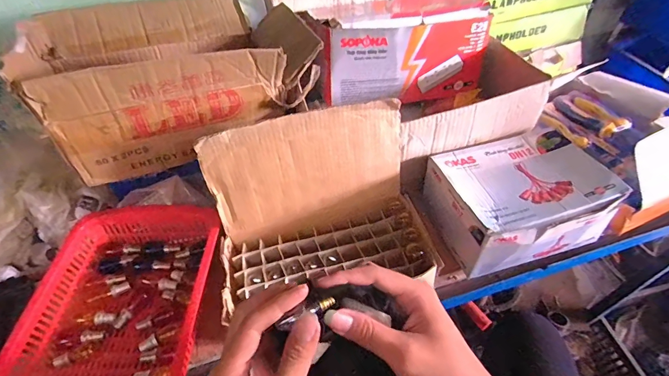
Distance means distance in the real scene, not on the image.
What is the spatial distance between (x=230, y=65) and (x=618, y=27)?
888 millimetres

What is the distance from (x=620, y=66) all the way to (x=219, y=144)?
0.924 m

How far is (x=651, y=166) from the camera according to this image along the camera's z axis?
633 millimetres

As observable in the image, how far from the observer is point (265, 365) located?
12.90 inches

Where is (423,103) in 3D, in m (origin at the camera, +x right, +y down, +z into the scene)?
(0.154, -0.146, 0.644)

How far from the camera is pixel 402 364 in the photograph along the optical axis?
11.29 inches

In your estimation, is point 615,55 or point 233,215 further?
point 615,55

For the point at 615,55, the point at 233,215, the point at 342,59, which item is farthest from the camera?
the point at 615,55

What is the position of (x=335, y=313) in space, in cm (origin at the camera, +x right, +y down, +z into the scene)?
(0.1, 10.2, 30.2)

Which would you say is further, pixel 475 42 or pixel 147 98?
pixel 475 42

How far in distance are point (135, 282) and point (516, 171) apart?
0.538 m

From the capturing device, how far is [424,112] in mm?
656

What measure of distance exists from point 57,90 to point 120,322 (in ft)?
0.926

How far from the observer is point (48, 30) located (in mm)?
466

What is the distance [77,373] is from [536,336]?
38.40 inches

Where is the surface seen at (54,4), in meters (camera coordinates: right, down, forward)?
(-0.394, -0.258, 0.521)

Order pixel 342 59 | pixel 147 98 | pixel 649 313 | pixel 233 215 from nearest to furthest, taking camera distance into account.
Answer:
pixel 147 98 < pixel 233 215 < pixel 342 59 < pixel 649 313

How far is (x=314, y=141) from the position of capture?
17.81 inches

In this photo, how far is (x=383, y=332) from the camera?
300mm

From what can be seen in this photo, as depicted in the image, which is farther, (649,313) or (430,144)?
(649,313)

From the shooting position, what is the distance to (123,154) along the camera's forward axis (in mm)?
467

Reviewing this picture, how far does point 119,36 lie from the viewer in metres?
0.495

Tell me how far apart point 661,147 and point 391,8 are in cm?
49.8
